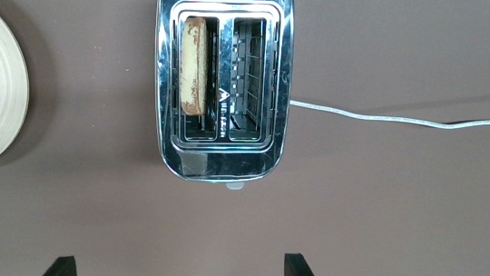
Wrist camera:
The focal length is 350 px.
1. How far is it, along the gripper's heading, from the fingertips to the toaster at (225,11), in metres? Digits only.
0.234
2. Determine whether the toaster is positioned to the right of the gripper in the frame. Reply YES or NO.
YES
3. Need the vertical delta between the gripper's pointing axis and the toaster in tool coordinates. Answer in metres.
0.165 up
